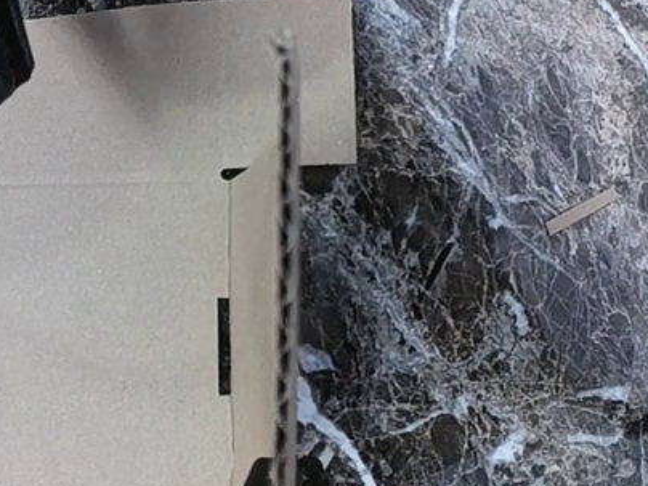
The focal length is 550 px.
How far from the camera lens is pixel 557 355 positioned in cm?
17.4

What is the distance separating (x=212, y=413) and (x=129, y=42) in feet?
0.407

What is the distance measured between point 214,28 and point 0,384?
14.1 centimetres

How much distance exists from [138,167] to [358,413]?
10.4cm

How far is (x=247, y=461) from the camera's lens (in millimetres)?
156

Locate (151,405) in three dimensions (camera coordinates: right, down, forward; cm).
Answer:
(-5.4, 5.2, 16.3)

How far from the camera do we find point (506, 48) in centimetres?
17.6

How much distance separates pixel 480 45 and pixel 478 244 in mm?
68

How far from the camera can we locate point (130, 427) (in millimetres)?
162

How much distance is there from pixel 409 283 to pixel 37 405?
0.128 meters

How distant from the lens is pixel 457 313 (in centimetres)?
17.2

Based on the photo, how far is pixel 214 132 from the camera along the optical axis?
0.550 ft

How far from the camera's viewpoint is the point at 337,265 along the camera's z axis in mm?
170

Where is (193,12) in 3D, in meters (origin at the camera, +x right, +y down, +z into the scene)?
(-0.043, -0.077, 0.169)

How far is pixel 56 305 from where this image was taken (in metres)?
0.162

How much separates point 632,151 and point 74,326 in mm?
202

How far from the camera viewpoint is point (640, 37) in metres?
0.181

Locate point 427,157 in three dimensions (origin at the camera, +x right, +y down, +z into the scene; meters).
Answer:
(0.033, -0.027, 0.173)
